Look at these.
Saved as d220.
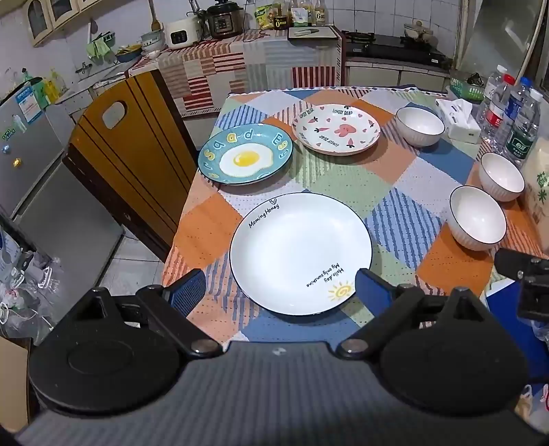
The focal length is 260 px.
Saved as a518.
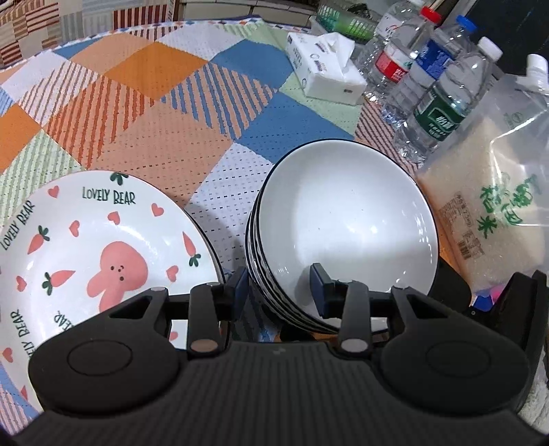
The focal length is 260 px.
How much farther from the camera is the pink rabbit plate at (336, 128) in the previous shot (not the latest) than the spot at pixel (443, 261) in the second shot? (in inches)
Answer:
15.3 in
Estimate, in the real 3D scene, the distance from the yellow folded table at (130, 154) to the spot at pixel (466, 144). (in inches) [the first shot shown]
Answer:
~34.3 in
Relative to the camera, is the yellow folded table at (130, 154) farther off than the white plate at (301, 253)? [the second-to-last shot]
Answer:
Yes
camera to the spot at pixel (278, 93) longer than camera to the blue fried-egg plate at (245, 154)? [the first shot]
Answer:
Yes
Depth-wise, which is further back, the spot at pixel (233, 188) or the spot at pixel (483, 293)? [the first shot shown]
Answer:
The spot at pixel (233, 188)
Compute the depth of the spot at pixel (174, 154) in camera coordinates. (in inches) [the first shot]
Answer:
~29.2 in
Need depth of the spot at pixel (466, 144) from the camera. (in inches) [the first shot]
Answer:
~20.2 in
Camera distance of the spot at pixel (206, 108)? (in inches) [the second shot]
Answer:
~11.4 in
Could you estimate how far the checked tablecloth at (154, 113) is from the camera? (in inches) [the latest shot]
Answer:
~10.5 in
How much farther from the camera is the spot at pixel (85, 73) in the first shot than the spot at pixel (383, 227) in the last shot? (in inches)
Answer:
55.3 in
